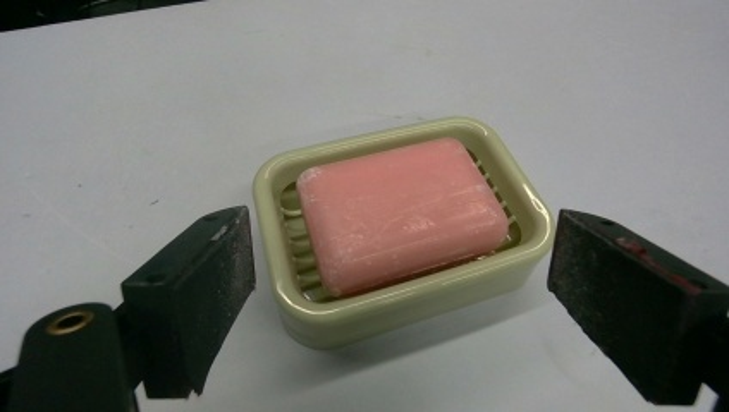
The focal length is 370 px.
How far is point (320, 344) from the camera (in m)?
0.152
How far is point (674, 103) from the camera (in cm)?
25.2
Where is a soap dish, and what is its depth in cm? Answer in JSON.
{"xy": [327, 321], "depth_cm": 13.6}
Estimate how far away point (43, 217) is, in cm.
18.9
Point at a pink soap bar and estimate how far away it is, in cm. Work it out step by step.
Position in the image: (401, 208)
Edges: (311, 237), (488, 187)
Apparent size = sqrt((488 - 311)**2 + (237 - 187)**2) = 184 px
Physical size ~ 7.4 cm
Depth = focal length * physical size / apparent size = 370 * 7.4 / 184 = 14.9 cm
